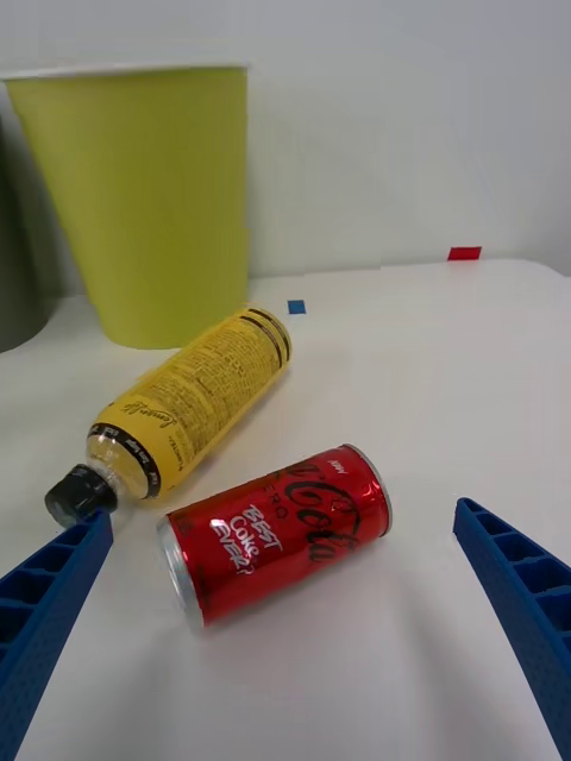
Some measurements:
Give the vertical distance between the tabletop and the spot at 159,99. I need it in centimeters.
It's 20.9 cm up.
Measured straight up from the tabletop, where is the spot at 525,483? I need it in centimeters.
Its height is 0.0 cm.
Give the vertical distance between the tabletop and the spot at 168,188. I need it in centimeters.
It's 14.7 cm up.
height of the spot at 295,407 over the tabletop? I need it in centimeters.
It's 0.0 cm up.
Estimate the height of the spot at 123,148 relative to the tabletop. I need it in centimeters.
It's 17.9 cm up.
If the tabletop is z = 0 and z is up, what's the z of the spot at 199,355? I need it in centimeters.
Its height is 6.5 cm.
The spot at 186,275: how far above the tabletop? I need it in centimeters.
Its height is 7.0 cm.
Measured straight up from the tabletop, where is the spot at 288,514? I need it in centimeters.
It's 5.0 cm up.
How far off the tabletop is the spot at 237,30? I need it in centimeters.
Its height is 26.0 cm.
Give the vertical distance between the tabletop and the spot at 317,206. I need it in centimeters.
Its height is 8.5 cm.
